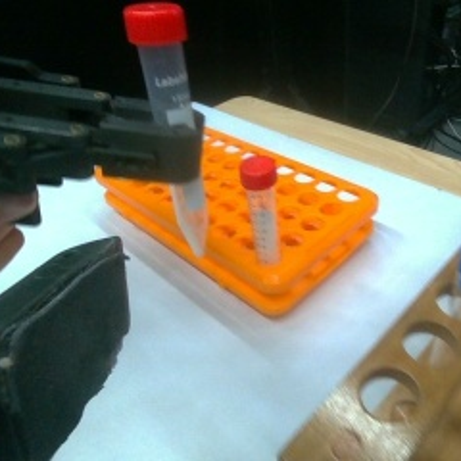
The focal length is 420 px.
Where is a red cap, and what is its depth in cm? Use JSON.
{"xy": [154, 20], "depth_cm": 14.0}
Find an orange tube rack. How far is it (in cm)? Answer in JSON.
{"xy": [325, 206], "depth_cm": 32.0}
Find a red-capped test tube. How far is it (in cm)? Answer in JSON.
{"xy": [258, 168], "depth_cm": 22.8}
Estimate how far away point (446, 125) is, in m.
1.87
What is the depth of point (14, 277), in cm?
35.1
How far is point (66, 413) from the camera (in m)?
0.07
